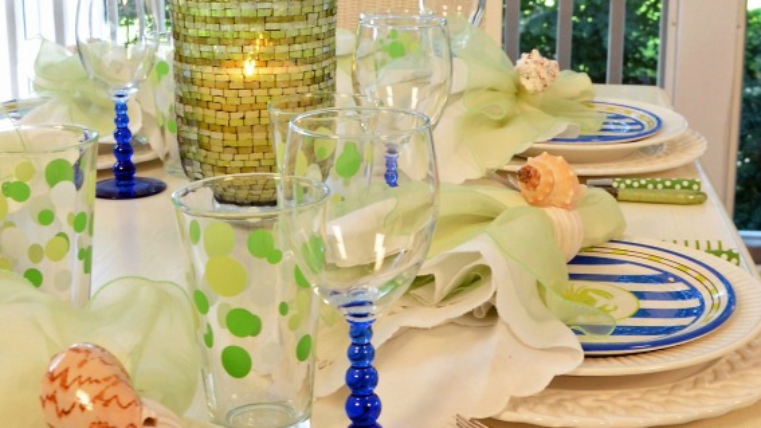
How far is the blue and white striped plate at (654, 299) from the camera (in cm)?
93.1
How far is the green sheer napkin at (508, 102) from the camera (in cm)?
136.9
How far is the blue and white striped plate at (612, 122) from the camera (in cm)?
156.0
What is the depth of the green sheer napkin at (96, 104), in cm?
155.1
